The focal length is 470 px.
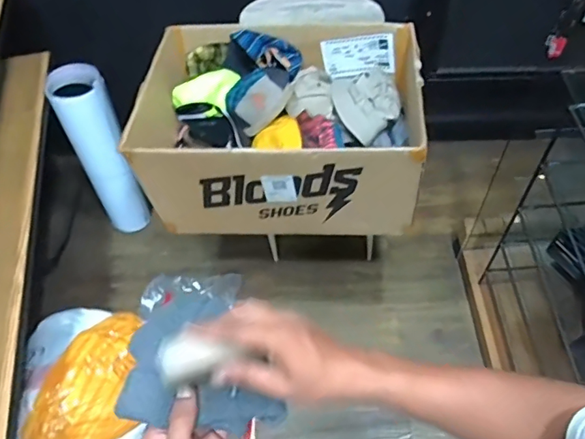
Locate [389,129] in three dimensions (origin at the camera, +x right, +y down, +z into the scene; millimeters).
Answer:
(278, -252, 1313)

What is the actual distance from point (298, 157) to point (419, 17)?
3.051 feet

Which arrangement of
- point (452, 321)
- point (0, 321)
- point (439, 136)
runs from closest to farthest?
point (0, 321)
point (452, 321)
point (439, 136)

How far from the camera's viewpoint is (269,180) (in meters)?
1.158

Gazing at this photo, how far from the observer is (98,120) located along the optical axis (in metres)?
1.561

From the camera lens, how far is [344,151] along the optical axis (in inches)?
41.56

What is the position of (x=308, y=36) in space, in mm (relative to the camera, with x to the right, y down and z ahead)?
(54, -523, 1383)

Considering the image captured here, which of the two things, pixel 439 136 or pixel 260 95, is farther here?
pixel 439 136

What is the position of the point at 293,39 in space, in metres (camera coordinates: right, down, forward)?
(0.011, -0.515, 1.387)

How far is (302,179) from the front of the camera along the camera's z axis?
3.767 ft

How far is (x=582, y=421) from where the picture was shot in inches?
13.81

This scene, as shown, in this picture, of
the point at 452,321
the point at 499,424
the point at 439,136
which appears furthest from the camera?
the point at 439,136

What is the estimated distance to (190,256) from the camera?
74.11 inches

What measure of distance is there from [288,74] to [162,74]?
335mm

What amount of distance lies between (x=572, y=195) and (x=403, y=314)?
2.145 ft

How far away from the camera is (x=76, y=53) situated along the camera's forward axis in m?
1.661

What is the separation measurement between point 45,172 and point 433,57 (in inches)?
59.76

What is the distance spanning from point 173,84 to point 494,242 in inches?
43.69

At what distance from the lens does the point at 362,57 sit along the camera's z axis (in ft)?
4.570

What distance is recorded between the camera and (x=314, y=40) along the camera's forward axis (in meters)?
1.388

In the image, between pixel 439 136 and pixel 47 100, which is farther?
pixel 439 136

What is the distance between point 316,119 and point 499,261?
0.748m
